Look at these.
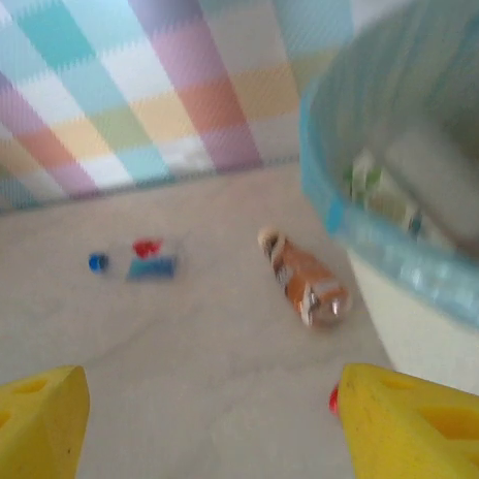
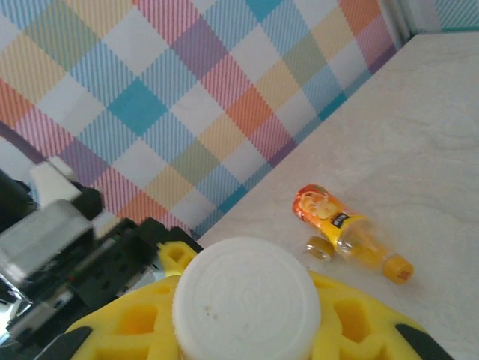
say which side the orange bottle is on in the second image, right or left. right
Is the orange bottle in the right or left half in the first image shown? right
